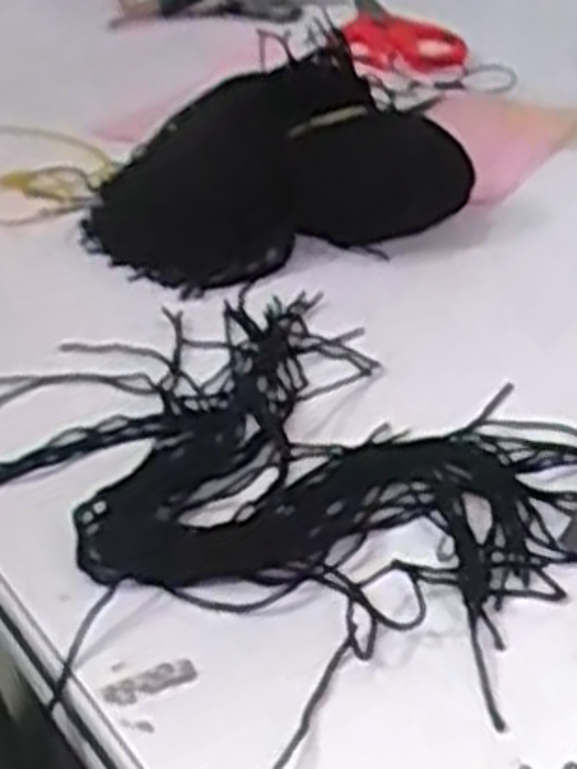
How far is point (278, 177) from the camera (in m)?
0.455
